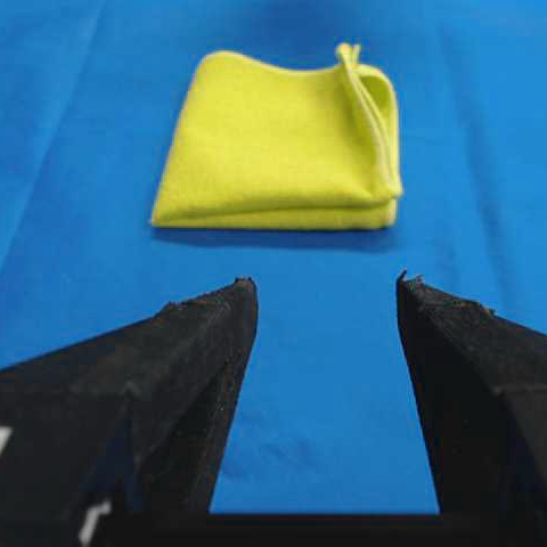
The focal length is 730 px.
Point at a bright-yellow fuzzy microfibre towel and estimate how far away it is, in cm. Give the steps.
Pixel: (279, 148)
Edges: (174, 136), (398, 136)
Apparent span = 398 - 174 = 224 px
Physical span: about 13.5 cm
Depth = focal length * physical span / apparent span = 730 * 13.5 / 224 = 44.0 cm
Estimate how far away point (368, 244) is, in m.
0.407
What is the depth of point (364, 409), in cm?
33.8
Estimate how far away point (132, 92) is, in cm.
50.9
